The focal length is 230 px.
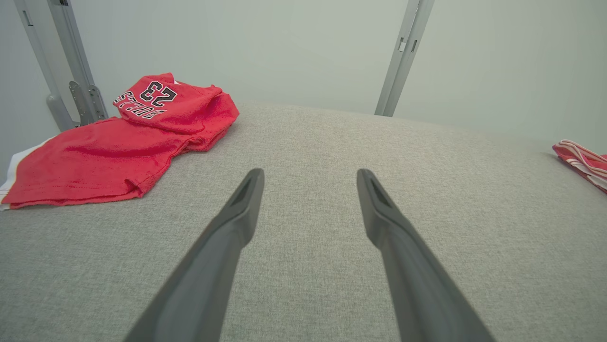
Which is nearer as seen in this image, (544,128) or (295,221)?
(295,221)

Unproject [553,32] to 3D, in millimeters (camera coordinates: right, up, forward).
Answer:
(634, 335, 541)

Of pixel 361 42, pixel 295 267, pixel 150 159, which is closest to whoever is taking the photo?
pixel 295 267

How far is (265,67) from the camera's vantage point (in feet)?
2.137

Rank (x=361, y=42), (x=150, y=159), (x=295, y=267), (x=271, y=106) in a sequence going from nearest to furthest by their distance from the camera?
(x=295, y=267) → (x=150, y=159) → (x=271, y=106) → (x=361, y=42)

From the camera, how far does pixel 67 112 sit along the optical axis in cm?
65.1

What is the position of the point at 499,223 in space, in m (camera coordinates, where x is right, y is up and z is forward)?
(0.217, -0.066, 0.249)

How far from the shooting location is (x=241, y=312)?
16.1 cm

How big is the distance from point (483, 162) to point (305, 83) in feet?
1.564

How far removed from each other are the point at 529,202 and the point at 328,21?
55.4cm

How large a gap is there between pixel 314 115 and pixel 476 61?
1.676 feet

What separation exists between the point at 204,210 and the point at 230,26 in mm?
562

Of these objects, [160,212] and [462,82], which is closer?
[160,212]

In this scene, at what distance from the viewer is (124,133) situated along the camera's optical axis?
9.93 inches

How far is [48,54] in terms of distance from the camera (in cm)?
57.3

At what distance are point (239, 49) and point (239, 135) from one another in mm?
415

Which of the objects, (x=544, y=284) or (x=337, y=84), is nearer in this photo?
(x=544, y=284)

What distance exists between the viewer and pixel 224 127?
301 millimetres

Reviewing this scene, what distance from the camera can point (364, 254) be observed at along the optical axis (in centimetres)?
20.4

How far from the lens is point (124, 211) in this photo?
0.681 feet

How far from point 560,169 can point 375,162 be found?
14.09 inches

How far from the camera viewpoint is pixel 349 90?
672mm

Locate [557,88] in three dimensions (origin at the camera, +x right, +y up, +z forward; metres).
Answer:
(0.716, 0.215, 0.611)
